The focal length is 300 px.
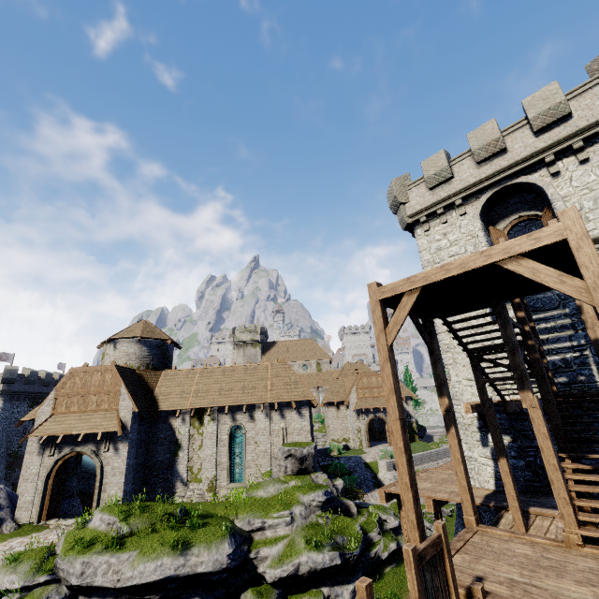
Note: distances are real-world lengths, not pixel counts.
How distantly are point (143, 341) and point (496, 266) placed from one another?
2616 cm

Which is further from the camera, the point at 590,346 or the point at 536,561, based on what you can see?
the point at 590,346

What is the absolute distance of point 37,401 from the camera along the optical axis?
41938mm

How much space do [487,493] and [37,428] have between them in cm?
2539

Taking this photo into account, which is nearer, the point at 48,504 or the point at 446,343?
the point at 446,343

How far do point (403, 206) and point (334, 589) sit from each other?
68.1 feet

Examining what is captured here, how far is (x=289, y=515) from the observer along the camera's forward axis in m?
15.4

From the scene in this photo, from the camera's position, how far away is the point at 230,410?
22.8 metres

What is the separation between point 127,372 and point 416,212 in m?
22.8

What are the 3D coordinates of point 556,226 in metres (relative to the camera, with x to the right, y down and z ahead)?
(4.43, -1.27, 5.16)

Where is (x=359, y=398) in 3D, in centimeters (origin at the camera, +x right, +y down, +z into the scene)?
(806, 1318, 3997)

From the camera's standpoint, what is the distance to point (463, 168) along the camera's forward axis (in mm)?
16375

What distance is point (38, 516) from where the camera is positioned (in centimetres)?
1784

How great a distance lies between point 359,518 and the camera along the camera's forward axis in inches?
732

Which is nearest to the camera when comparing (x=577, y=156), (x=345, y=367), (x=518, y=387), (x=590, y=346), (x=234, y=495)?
(x=518, y=387)

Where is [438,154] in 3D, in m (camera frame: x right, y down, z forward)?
(7.91, -8.23, 17.05)

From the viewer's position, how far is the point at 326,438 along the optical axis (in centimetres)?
4506

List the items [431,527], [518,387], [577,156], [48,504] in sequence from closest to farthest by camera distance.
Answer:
[518,387]
[577,156]
[48,504]
[431,527]

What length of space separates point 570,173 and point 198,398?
84.2 feet

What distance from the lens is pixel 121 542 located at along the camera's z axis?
503 inches

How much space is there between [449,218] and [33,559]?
2545 cm

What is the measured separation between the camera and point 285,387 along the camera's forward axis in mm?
23391

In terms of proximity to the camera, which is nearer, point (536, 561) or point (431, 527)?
point (536, 561)
